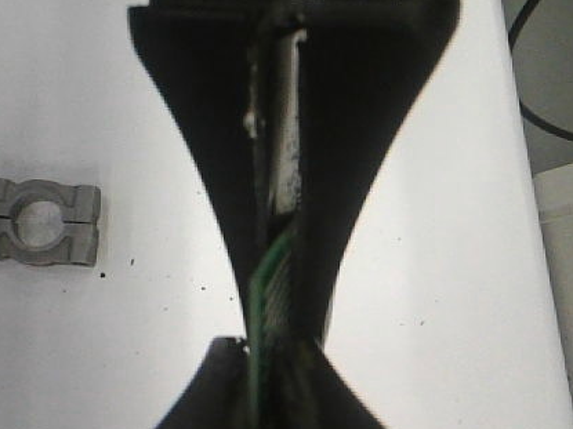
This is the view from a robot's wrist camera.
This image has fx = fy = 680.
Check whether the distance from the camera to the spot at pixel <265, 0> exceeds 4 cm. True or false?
True
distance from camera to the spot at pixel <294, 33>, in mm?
Around 108 mm
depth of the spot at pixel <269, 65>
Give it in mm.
Around 106 mm
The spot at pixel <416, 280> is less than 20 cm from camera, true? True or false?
False
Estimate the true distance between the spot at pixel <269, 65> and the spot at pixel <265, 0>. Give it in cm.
Around 1.1 cm
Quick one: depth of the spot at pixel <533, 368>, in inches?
Around 12.4 in
